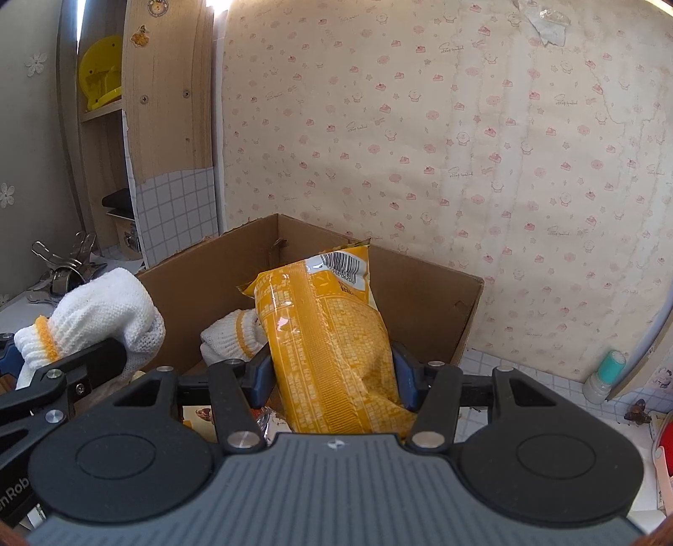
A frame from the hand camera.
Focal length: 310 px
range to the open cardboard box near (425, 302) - 28.8 cm
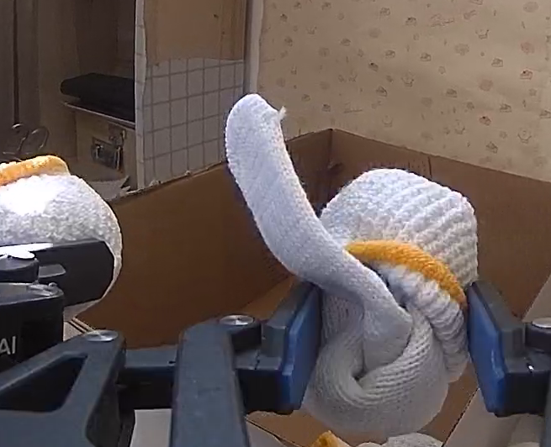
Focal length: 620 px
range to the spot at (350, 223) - 14.0 cm
